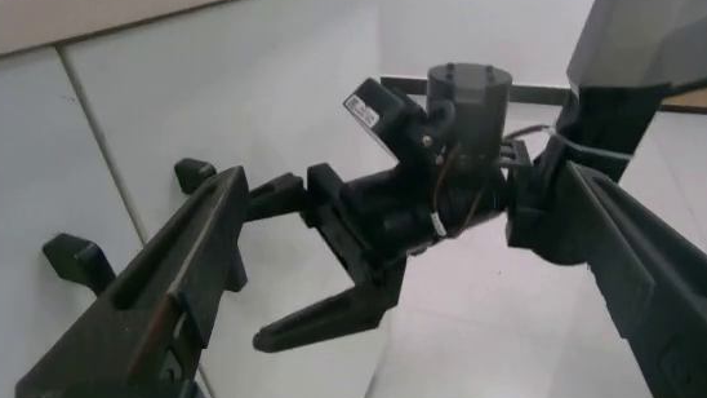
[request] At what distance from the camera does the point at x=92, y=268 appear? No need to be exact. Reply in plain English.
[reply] The distance between the lens and the point at x=92, y=268 is 19 cm.
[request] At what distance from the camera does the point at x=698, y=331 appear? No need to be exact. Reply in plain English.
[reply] The distance between the lens and the point at x=698, y=331 is 7 cm.
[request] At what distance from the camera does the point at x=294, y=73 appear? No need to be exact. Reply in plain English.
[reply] The distance between the lens and the point at x=294, y=73 is 37 cm.
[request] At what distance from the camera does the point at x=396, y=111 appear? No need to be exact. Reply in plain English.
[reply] The distance between the lens and the point at x=396, y=111 is 26 cm.
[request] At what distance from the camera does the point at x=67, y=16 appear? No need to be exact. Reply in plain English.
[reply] The distance between the lens and the point at x=67, y=16 is 17 cm.
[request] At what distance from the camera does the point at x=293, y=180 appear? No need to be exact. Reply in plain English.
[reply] The distance between the lens and the point at x=293, y=180 is 31 cm.
